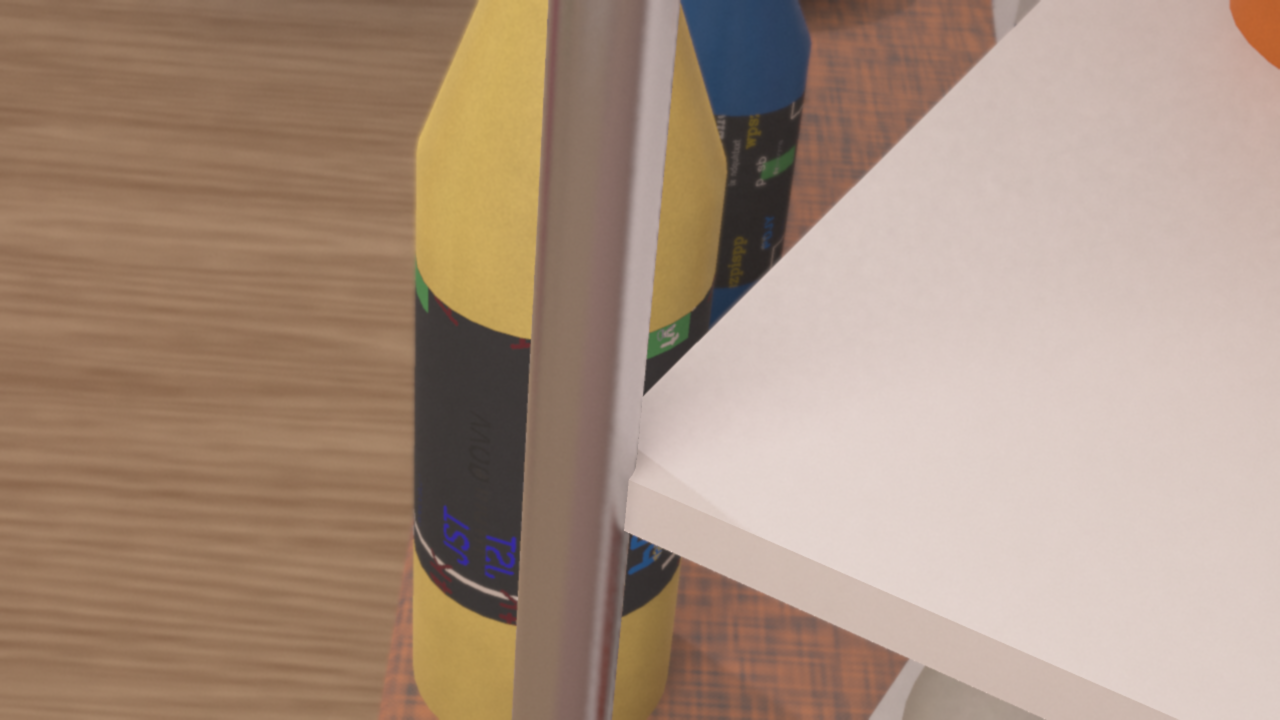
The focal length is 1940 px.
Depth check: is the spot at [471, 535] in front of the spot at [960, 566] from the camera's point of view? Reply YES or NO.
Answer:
NO
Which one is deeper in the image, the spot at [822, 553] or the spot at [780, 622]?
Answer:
the spot at [780, 622]
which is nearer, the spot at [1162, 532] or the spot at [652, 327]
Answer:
the spot at [1162, 532]
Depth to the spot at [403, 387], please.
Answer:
162.3 centimetres
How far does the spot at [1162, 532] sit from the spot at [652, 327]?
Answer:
15.3 centimetres
